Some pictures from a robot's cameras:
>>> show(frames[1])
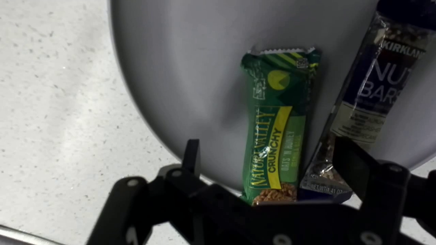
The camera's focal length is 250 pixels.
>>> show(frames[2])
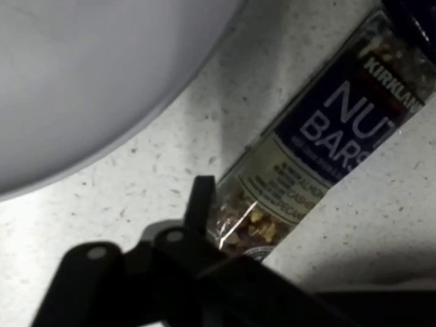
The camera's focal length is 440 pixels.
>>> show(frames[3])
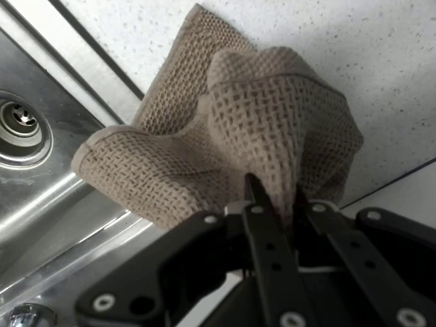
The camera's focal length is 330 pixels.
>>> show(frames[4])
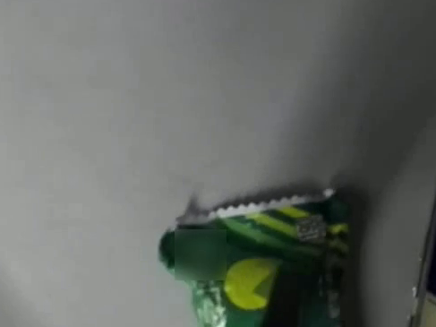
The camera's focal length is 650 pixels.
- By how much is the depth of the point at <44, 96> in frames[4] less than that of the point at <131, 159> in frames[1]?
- 3.2 cm
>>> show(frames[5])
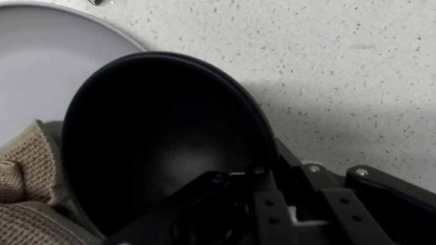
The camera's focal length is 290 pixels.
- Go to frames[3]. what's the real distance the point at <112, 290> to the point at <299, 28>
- 23.3 cm
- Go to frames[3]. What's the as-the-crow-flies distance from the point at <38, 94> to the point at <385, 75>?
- 38.4 cm
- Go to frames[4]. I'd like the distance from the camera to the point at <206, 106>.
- 17.9 cm
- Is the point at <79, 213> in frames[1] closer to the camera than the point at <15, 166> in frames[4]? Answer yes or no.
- No
